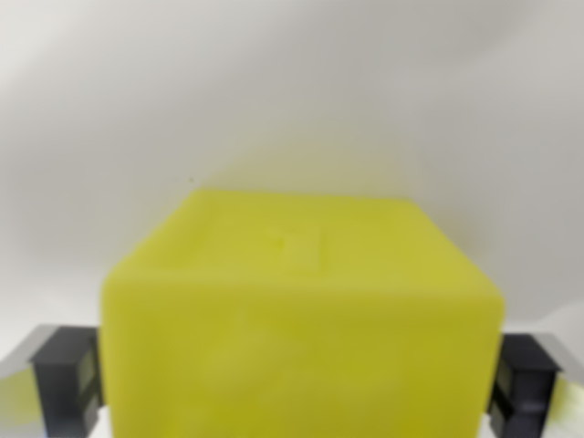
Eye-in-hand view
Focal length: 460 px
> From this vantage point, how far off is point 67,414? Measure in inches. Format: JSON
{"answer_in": 3.7}
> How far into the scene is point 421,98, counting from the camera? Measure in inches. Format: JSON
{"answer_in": 4.2}
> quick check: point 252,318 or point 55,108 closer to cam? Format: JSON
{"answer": "point 252,318"}
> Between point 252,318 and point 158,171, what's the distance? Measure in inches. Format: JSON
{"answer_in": 2.1}
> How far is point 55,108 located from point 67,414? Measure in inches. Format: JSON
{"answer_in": 2.6}
